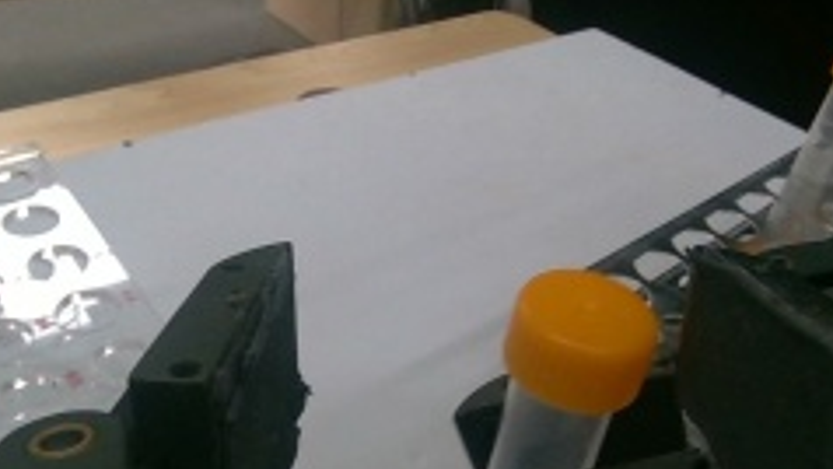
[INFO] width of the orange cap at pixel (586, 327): 2.0 centimetres
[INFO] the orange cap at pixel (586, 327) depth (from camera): 11.0 centimetres
